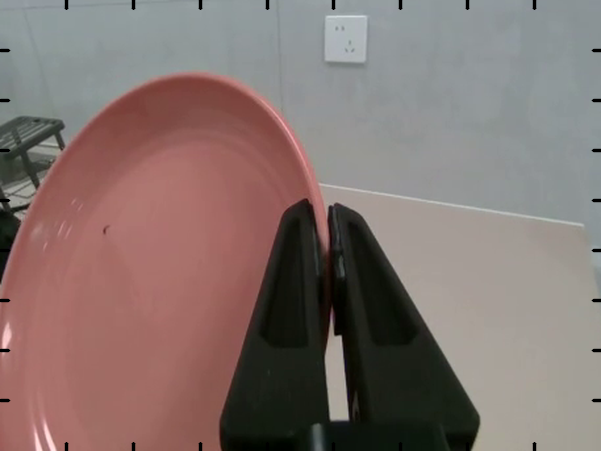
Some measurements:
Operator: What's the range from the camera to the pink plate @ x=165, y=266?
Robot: 0.167 m
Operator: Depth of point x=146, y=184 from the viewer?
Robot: 0.178 m
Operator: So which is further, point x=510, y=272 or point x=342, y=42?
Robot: point x=342, y=42
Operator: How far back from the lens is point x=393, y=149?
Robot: 0.900 m
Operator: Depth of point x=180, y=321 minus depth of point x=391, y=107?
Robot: -0.703 m
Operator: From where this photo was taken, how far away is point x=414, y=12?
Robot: 0.766 m
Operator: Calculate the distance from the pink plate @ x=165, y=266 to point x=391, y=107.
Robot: 0.772 m
